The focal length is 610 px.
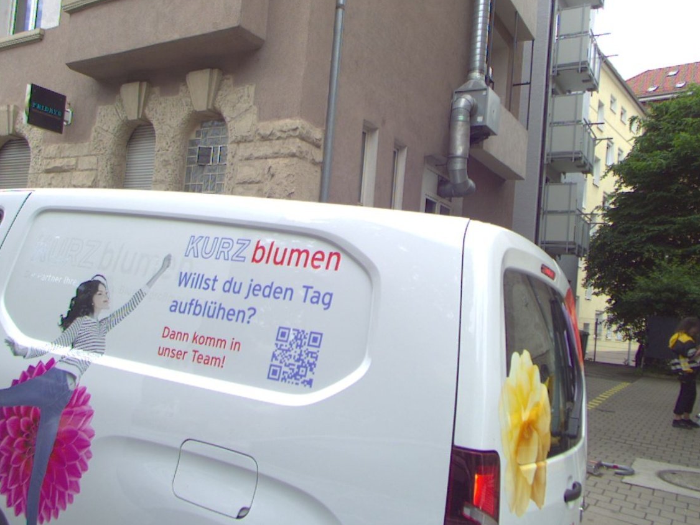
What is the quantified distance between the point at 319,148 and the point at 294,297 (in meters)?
6.30

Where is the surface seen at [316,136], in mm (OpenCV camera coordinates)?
(-436, -1545, 7874)

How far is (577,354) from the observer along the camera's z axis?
2.11m

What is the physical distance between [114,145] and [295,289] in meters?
8.88

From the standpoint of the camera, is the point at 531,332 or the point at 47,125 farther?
the point at 47,125

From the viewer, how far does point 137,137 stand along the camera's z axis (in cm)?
966

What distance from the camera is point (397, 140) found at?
9.89 meters

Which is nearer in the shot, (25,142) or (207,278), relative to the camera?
(207,278)

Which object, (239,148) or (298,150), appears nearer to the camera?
(298,150)

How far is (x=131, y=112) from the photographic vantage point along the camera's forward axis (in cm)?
929

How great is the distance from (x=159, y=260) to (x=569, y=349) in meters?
1.45

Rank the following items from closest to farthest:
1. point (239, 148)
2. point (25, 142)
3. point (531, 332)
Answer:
point (531, 332) < point (239, 148) < point (25, 142)

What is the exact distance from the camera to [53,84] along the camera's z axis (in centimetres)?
1049

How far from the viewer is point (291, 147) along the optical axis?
7.62 meters

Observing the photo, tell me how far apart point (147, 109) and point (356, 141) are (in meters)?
3.21

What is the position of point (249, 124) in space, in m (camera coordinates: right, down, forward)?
(-1.32, -1.73, 8.05)

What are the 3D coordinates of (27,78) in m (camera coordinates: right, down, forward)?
(-5.80, -3.17, 10.95)

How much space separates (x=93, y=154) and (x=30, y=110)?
1166 millimetres

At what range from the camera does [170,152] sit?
28.9 feet

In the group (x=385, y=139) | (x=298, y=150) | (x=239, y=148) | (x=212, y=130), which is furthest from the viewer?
(x=385, y=139)

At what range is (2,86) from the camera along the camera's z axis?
11.4m

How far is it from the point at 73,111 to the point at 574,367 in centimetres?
1007

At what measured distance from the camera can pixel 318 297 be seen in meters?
1.63
